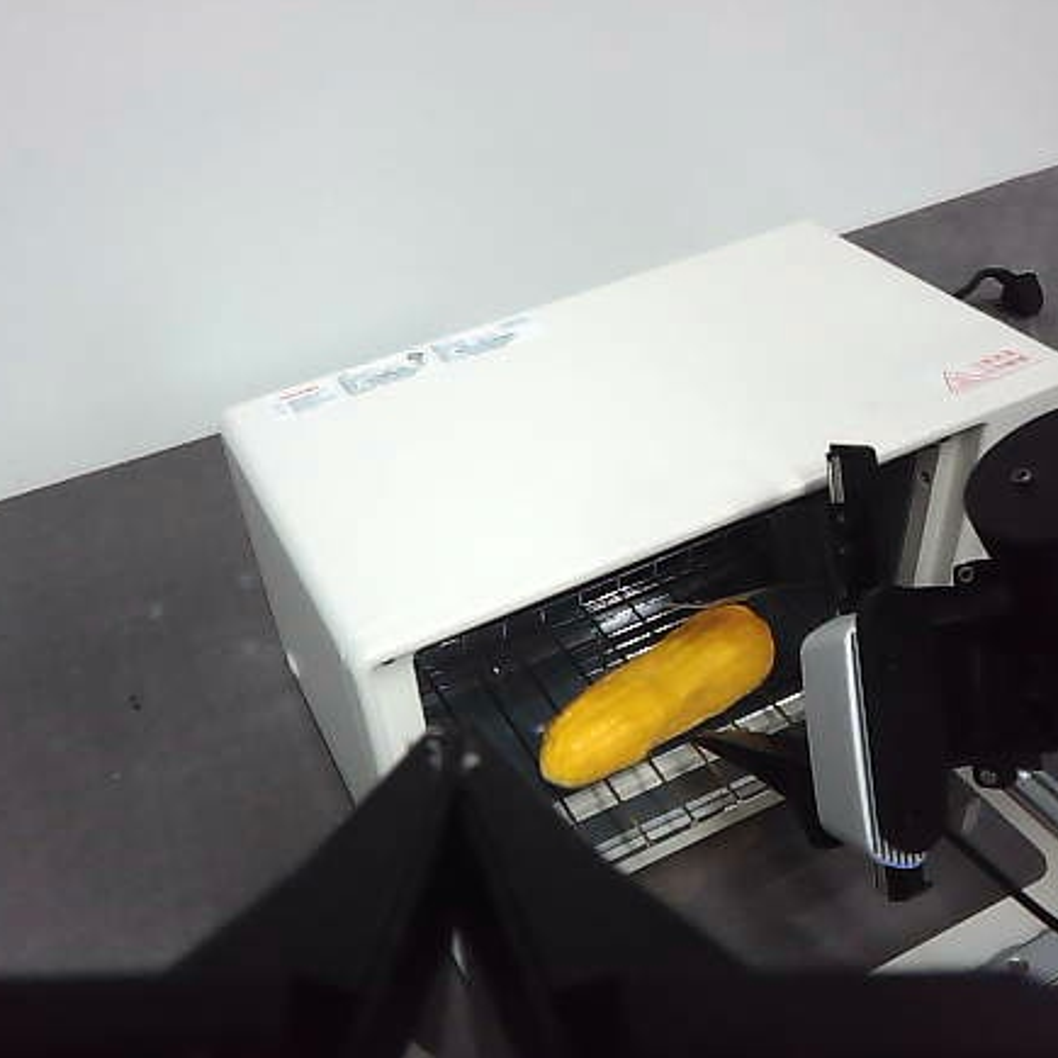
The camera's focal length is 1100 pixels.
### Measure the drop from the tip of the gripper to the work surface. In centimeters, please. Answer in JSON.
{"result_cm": 38.9}

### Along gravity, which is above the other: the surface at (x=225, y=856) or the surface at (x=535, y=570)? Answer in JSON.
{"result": "surface at (x=535, y=570)"}

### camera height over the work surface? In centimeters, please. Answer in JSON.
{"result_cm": 49.0}

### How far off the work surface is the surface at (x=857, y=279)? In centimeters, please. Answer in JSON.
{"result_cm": 20.2}

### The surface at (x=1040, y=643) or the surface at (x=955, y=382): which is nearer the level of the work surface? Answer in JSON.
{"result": "surface at (x=955, y=382)"}

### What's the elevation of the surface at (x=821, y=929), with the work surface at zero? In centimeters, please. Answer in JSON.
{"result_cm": 0.0}

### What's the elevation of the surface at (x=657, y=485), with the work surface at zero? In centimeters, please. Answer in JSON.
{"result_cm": 20.2}

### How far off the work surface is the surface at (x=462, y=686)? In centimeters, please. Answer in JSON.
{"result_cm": 5.6}

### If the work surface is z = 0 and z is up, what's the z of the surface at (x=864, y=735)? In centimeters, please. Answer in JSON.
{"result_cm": 21.7}

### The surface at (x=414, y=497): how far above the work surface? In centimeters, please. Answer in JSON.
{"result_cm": 20.2}

